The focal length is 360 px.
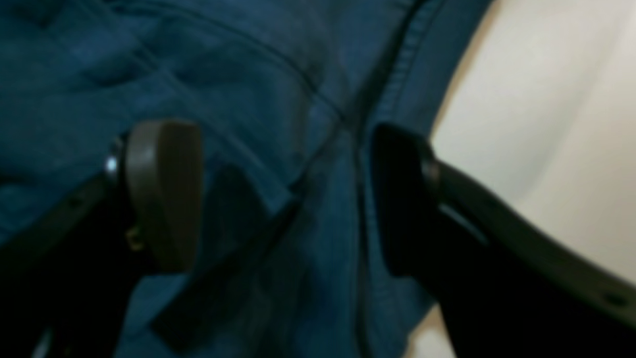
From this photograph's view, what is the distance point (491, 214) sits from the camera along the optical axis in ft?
0.241

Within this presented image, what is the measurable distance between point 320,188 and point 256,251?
0.031m

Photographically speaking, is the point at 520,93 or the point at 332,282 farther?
the point at 520,93

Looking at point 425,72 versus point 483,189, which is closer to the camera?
point 483,189

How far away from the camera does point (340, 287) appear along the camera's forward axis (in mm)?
122

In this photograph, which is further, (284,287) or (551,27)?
(551,27)

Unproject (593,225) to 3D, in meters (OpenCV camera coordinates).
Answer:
(0.130, 0.022, 0.184)

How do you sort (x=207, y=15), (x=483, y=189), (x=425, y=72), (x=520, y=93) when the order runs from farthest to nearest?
(x=520, y=93) → (x=425, y=72) → (x=207, y=15) → (x=483, y=189)

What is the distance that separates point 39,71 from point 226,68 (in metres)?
0.058

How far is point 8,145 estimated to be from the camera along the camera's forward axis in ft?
0.323

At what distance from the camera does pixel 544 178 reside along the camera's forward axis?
17.5cm

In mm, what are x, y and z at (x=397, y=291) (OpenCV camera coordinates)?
(27, 39, 129)

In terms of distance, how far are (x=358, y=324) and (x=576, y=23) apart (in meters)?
0.168

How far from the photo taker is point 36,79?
103 millimetres

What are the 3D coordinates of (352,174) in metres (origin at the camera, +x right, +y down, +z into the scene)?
(0.012, -0.002, 0.129)

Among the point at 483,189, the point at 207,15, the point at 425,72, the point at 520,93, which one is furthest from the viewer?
the point at 520,93

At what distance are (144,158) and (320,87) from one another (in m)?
0.064

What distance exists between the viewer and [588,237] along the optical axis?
183mm

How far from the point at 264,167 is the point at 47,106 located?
0.070 metres

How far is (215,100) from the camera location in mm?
110

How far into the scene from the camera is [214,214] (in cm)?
10.1

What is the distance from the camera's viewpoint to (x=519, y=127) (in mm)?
171

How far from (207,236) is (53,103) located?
64 millimetres
